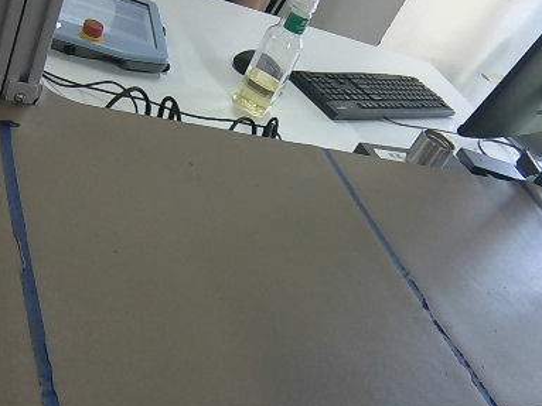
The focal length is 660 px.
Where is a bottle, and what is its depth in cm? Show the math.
Position in the image: (269, 62)
Opposite edges: (260, 44), (296, 62)
Size in pixels = √((296 - 260)² + (62 - 44)²) = 40 px
True size ≈ 6.1 cm
Distance = focal length × true size / size in pixels = 660 × 6.1 / 40 = 100.6 cm
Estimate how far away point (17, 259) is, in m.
0.48
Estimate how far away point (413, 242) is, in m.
0.76
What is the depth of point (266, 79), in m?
1.03
